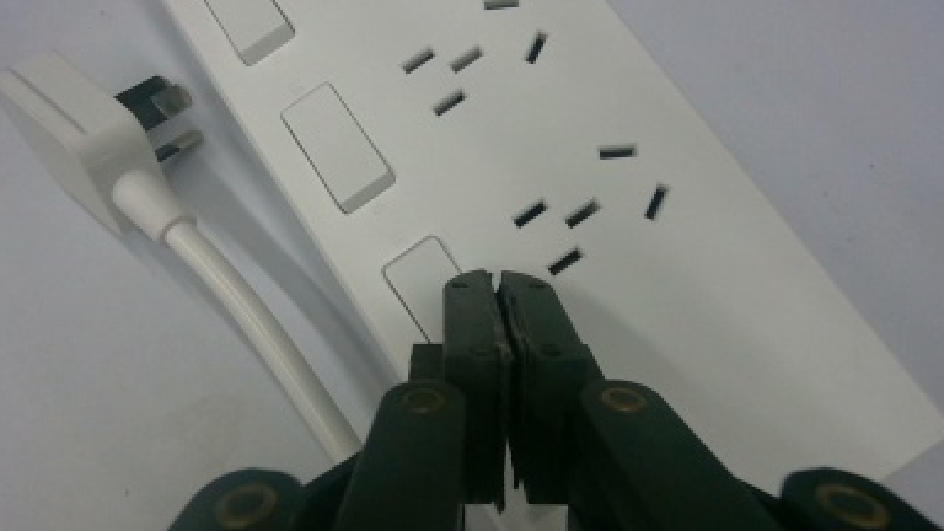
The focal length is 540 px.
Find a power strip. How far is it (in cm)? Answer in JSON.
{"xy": [475, 131], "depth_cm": 11.8}
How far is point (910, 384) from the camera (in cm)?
10.3
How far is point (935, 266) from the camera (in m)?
0.13
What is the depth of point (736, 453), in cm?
10.4
